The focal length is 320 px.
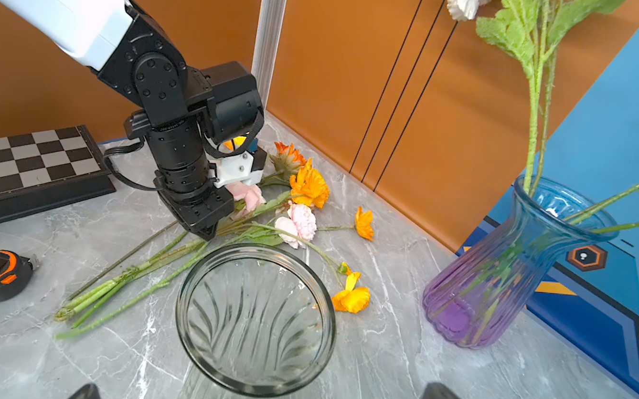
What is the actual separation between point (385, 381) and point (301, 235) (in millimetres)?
221

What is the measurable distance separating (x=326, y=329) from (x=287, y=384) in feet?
0.146

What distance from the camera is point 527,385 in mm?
492

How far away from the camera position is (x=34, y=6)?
18.6 centimetres

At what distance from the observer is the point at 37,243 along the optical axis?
15.25 inches

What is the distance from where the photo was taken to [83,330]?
0.331 m

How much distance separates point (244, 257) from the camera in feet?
0.724

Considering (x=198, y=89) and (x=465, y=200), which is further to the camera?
(x=465, y=200)

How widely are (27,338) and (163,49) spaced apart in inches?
13.17

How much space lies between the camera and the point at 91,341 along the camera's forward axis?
32.6 cm

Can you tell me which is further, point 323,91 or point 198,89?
point 323,91

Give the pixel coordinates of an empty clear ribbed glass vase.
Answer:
(250,335)

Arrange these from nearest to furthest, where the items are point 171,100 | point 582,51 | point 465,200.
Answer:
point 171,100 → point 582,51 → point 465,200

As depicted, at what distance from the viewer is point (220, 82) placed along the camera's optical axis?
1.018 ft

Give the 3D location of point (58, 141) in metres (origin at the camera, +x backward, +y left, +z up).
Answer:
(-0.492, 0.454, 0.095)

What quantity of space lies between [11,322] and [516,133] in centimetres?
74.8

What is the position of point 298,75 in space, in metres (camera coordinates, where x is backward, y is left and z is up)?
(-0.823, 0.059, 0.290)

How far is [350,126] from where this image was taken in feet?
2.521
